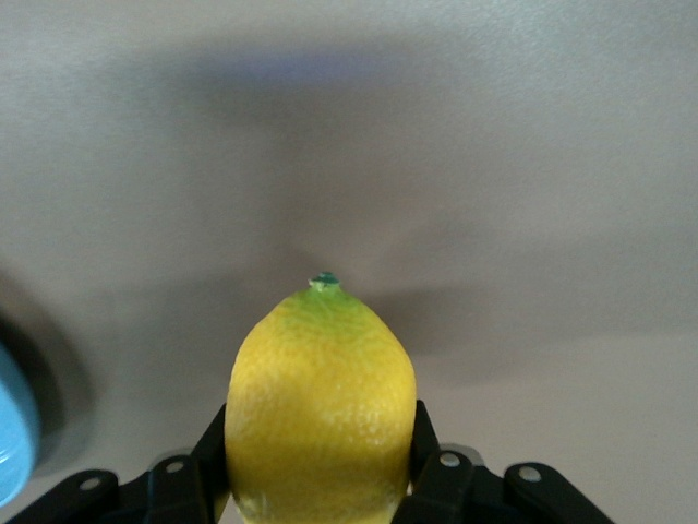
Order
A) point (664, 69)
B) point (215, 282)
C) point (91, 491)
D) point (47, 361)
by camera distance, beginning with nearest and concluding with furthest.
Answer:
point (91, 491) → point (664, 69) → point (215, 282) → point (47, 361)

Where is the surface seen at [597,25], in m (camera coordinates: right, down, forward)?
(0.082, -0.080, 0.140)

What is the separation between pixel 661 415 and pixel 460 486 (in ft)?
0.568

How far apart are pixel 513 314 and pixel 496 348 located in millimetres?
20

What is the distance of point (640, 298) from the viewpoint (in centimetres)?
18.4

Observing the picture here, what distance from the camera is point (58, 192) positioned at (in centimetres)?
18.9

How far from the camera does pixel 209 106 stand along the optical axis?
0.165 metres

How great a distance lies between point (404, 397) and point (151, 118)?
145 millimetres

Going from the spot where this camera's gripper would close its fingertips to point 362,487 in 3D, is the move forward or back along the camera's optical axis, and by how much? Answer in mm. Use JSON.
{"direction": "back", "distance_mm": 47}

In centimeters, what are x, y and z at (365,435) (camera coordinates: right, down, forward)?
(0.4, 4.8, 11.8)

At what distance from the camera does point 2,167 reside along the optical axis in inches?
7.31

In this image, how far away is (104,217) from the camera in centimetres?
19.2

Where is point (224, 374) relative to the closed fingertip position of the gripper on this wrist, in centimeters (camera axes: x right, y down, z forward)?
(-5.9, 0.1, 6.5)

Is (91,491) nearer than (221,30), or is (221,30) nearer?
(91,491)

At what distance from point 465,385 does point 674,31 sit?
0.167m

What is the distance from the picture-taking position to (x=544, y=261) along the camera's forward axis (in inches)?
7.12

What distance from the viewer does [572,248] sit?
177 mm

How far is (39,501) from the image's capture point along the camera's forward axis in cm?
9.8

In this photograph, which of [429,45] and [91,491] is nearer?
[91,491]

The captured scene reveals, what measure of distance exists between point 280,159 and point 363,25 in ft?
0.192

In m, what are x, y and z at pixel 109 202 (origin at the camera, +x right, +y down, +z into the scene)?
(-0.109, -0.028, 0.188)

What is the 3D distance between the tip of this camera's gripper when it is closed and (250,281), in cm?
7.3

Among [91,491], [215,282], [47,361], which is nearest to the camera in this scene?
[91,491]

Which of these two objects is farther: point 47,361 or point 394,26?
point 47,361

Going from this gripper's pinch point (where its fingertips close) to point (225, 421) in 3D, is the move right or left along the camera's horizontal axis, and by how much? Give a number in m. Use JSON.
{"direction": "left", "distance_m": 0.029}

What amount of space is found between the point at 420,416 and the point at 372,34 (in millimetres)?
133

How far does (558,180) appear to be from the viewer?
6.49 inches
